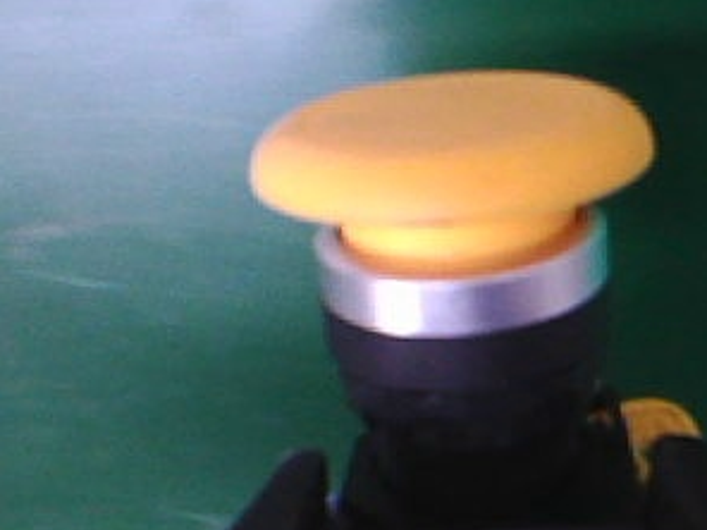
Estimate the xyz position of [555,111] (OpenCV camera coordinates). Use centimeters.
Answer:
(1.8, -1.4, 10.4)

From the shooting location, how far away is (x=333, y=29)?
7.05 inches

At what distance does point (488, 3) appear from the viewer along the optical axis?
6.93 inches

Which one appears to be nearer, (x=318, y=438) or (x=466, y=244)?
(x=466, y=244)

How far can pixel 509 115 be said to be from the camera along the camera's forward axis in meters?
0.104

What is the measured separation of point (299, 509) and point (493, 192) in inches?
1.21

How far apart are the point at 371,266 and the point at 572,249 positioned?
18mm

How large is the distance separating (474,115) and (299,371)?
0.311 ft

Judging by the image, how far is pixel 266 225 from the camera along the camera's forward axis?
0.188 m

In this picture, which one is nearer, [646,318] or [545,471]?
[545,471]

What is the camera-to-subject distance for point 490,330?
0.326ft

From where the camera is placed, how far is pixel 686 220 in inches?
7.16

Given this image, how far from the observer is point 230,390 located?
0.194 metres

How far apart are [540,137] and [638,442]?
4.1cm

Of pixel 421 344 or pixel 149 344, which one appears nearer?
pixel 421 344

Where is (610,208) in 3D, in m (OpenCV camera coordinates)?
(0.041, -0.009, 0.183)

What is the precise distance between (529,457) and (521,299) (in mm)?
15

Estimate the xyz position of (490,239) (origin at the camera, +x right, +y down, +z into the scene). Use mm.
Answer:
(12, -2, 100)

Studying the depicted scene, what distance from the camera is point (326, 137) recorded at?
0.340 ft

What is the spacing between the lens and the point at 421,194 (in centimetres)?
9.6

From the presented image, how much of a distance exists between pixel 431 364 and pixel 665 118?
3.69 inches
